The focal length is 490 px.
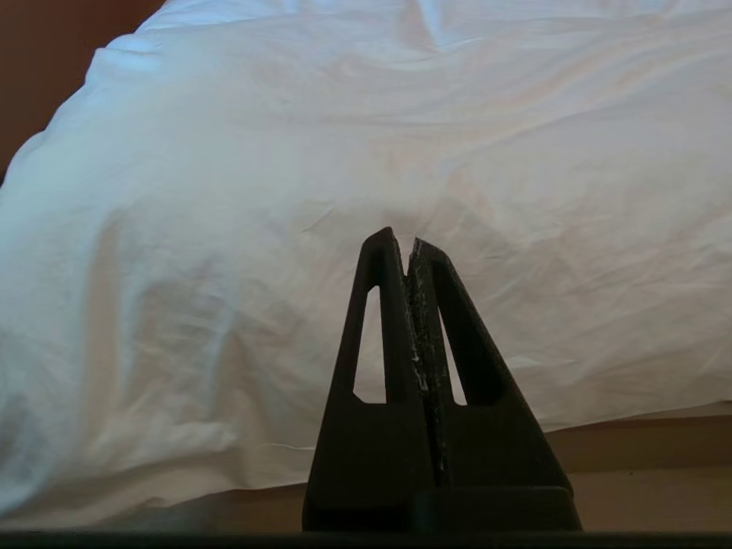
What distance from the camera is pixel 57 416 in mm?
377

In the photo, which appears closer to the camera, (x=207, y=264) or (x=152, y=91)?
(x=207, y=264)

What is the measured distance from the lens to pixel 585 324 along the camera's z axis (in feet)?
1.190

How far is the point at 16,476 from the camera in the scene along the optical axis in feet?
1.319

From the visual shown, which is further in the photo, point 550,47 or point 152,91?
point 550,47

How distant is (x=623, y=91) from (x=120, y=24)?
226.4 cm

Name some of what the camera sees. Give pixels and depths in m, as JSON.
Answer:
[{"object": "duvet", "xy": [415, 152], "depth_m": 0.386}]

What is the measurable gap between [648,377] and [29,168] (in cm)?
55.4

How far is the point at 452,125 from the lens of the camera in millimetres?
413

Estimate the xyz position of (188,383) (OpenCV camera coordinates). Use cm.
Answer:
(-14.1, 8.7, 39.6)

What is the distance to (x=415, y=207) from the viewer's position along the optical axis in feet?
1.165

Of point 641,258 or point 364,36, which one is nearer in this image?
point 641,258

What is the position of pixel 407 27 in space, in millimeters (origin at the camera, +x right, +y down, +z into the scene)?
(50, -293, 584)

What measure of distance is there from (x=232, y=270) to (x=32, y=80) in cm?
162.3

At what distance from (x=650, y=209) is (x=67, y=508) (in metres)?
0.506

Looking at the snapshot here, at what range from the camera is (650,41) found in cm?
51.8

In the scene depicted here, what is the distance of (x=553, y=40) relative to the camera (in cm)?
53.1

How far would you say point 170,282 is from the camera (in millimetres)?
365
